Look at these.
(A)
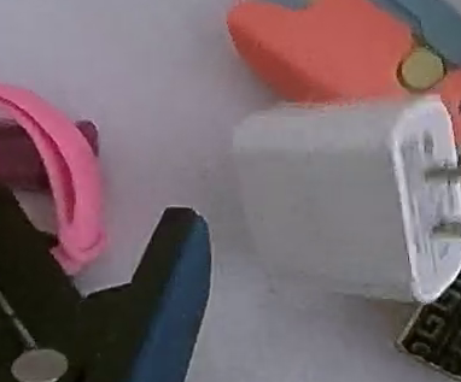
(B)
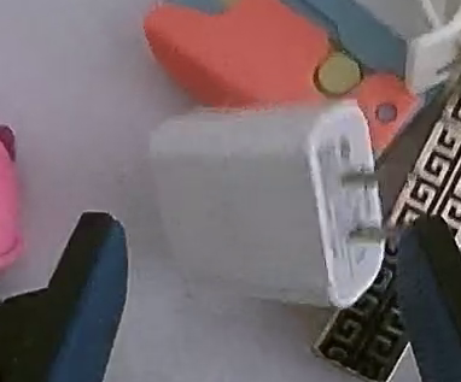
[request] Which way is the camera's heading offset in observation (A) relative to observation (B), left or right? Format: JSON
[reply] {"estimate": "left"}
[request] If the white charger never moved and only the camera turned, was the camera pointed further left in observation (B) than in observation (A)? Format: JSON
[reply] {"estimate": "no"}
